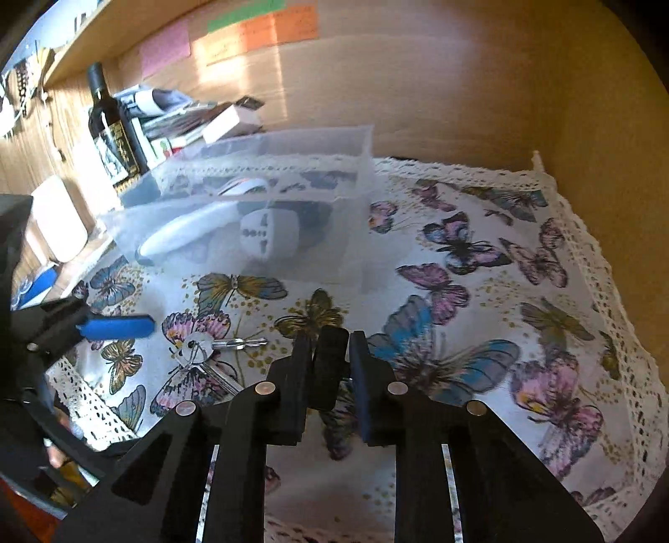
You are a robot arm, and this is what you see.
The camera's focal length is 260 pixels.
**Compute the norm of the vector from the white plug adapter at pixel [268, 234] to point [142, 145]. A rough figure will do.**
That's roughly 34cm.

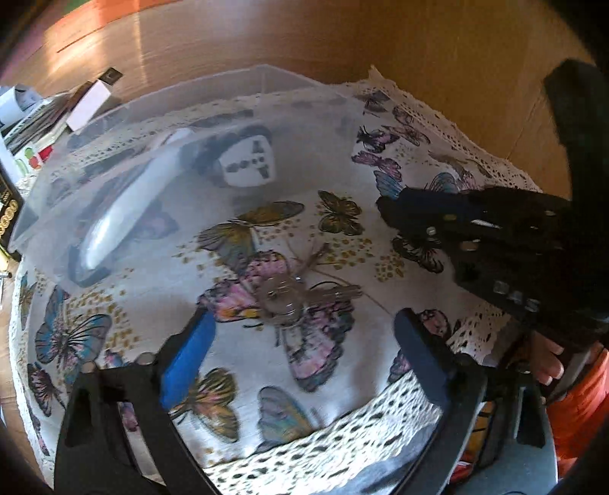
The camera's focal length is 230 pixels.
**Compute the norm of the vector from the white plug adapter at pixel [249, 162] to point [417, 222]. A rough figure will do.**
That's roughly 11cm.

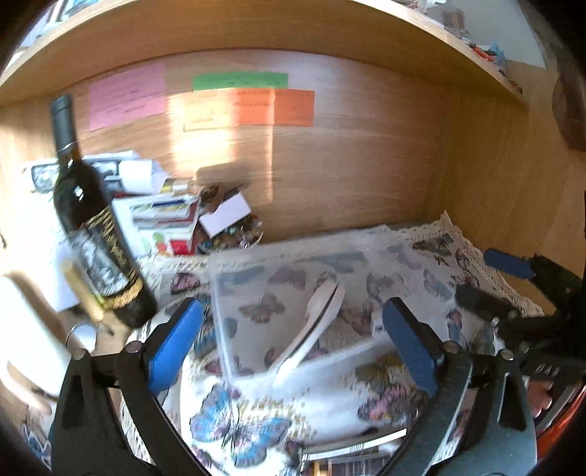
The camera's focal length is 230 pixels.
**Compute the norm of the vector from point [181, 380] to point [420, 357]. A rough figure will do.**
That's roughly 23cm.

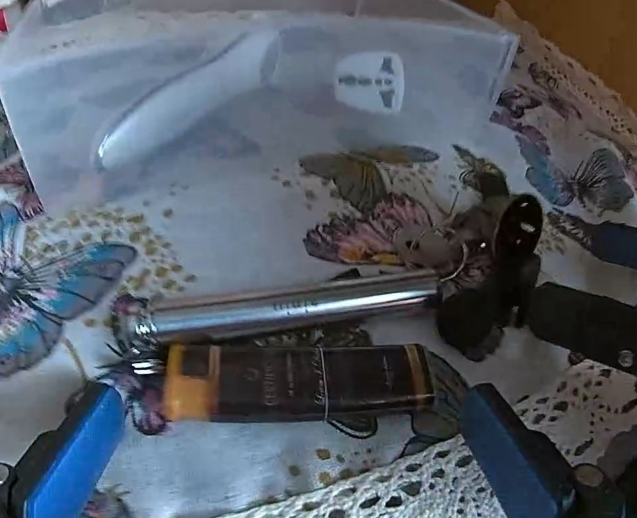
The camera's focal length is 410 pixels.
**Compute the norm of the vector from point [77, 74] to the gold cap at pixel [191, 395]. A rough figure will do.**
That's roughly 11cm.

